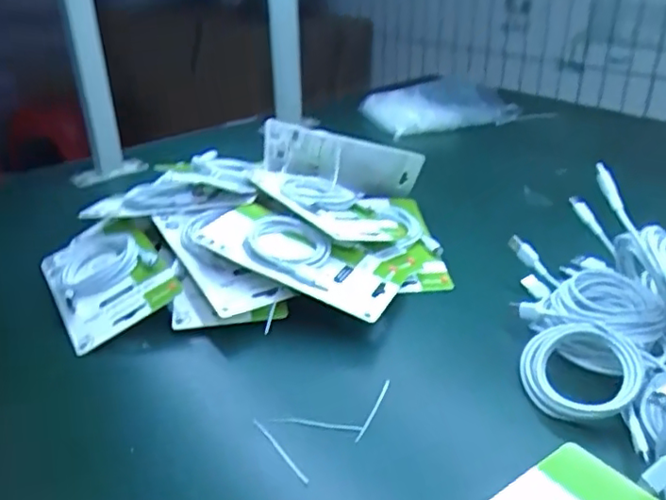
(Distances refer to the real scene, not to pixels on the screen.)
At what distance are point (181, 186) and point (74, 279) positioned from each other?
14.7 cm

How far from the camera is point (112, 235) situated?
62.1 centimetres

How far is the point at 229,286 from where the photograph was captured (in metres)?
0.541

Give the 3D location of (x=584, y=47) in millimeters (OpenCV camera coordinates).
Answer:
(590, -475, 1445)

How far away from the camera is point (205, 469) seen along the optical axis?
2.016 ft

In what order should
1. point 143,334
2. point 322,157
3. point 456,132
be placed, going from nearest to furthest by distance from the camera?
1. point 143,334
2. point 322,157
3. point 456,132

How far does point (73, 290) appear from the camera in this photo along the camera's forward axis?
56.8 cm

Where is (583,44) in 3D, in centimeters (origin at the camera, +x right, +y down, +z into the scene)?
(58.9, -48.2, 144.7)

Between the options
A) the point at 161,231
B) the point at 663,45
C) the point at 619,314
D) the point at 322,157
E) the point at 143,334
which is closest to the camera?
the point at 619,314

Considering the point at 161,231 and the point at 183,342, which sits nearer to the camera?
the point at 183,342

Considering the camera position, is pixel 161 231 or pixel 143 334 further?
pixel 161 231

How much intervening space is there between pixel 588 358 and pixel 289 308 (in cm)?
24.3

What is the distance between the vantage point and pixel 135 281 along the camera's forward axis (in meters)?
0.567

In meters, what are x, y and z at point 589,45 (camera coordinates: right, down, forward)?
(0.598, -0.476, 1.436)

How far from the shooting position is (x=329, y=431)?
1.846ft

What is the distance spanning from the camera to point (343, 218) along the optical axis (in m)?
0.600

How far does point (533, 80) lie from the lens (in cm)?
151.9

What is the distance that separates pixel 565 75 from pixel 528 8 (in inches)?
7.44

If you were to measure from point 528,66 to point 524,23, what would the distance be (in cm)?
10.6

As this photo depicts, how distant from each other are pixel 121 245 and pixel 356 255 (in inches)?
9.14

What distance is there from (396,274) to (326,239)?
0.071 metres

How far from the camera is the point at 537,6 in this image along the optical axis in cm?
148.2

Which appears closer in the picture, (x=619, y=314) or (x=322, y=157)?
(x=619, y=314)
